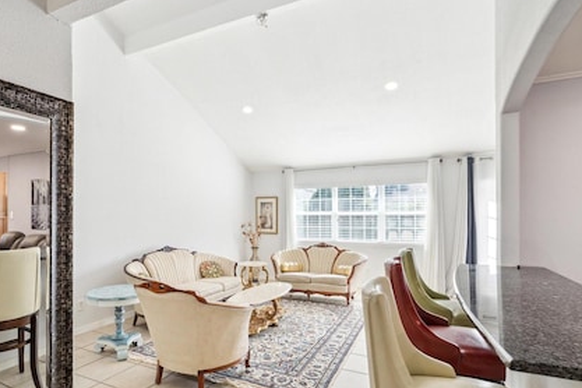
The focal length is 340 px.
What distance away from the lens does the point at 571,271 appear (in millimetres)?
2719

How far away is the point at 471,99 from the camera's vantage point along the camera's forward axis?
508cm

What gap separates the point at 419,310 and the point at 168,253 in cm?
345

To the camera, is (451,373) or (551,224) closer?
(451,373)

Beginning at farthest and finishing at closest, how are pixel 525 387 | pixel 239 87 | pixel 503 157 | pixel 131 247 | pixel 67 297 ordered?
pixel 239 87 → pixel 131 247 → pixel 503 157 → pixel 525 387 → pixel 67 297

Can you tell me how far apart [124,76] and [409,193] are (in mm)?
5219

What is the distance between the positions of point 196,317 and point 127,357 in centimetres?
127

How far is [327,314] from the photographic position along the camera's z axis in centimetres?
466

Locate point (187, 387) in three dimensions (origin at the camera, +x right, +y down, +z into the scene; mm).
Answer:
(-833, 1543, 2484)

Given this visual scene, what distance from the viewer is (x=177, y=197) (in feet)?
17.6

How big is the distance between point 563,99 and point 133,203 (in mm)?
4444

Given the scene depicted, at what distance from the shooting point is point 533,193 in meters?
2.78

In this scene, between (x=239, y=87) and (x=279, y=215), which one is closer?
(x=239, y=87)

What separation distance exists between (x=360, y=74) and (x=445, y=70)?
3.20 feet

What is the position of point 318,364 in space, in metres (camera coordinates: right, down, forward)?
(0.22, 1.55, 3.01)

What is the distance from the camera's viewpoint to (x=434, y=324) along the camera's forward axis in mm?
2349

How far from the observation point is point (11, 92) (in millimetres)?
1109

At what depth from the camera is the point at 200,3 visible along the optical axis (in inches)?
136

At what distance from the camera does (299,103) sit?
5.41m

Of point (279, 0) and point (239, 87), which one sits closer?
point (279, 0)

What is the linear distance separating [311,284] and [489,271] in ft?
9.89

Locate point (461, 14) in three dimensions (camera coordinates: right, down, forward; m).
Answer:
(1.65, -1.78, 3.91)

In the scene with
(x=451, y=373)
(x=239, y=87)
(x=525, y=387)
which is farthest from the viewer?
(x=239, y=87)
